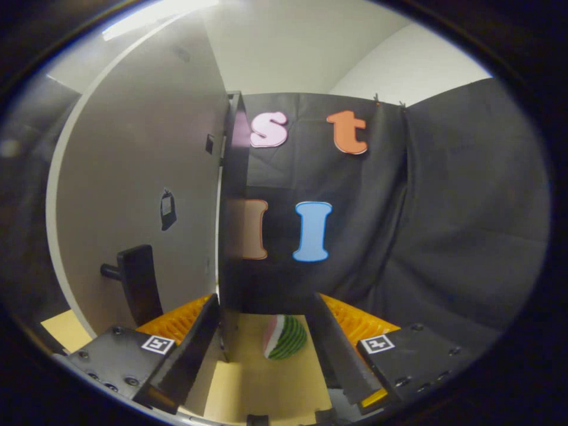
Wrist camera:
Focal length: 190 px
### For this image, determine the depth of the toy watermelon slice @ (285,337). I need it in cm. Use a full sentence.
The distance from the camera to the toy watermelon slice @ (285,337) is 51.6 cm.

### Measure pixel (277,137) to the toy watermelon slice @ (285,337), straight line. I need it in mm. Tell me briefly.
Straight-line distance, pixel (277,137) to the toy watermelon slice @ (285,337): 969 mm.

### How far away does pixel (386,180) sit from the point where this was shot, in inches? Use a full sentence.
The distance between the lens and pixel (386,180) is 29.4 in.

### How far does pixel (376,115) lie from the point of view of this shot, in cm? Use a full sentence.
The range from the camera to pixel (376,115) is 80.0 cm.

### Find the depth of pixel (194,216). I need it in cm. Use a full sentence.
The range from the camera to pixel (194,216) is 33.0 cm.

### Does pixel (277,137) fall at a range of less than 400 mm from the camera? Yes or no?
No.

